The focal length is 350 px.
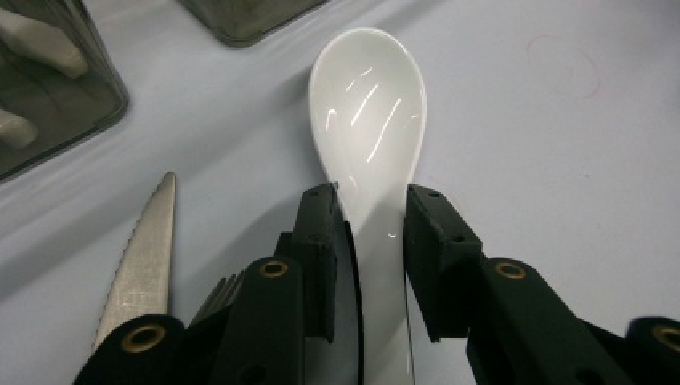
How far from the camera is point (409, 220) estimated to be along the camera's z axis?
92 millimetres

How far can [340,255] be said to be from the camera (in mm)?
96

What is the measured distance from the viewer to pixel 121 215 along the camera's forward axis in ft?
0.340

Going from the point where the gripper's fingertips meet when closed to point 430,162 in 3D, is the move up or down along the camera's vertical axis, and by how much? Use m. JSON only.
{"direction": "up", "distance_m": 0.018}

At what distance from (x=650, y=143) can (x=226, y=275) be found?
0.629 ft

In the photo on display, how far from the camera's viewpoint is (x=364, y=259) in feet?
0.315

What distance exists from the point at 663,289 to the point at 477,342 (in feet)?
0.385

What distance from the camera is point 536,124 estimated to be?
0.151 meters

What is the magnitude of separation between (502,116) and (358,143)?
0.077m

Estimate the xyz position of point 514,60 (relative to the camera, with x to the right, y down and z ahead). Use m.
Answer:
(0.082, -0.063, 0.163)

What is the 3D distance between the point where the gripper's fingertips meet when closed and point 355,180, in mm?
16

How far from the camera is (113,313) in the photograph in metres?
0.093

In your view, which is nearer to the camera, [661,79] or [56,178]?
[56,178]

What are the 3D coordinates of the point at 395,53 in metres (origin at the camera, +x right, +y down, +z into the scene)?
(0.021, -0.054, 0.134)

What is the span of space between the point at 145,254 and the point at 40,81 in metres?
0.051

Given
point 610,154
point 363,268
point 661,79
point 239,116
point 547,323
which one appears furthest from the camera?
point 661,79

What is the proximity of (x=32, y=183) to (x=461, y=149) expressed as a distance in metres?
0.144

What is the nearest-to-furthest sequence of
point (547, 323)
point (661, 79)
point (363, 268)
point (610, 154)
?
point (547, 323) → point (363, 268) → point (610, 154) → point (661, 79)

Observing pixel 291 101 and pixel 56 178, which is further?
pixel 291 101

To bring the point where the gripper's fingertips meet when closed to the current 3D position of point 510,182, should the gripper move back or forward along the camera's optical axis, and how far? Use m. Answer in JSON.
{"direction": "forward", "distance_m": 0.023}

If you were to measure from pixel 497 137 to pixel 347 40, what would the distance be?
72mm

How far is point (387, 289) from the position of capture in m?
0.094

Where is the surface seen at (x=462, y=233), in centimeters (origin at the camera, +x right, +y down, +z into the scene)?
(2.5, 0.8, 7.1)

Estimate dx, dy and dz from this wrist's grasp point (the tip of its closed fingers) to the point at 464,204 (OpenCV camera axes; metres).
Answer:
(0.036, -0.003, 0.015)

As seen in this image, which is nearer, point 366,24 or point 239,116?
point 239,116

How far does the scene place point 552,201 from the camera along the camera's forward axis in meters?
0.137

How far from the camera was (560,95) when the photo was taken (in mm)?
161
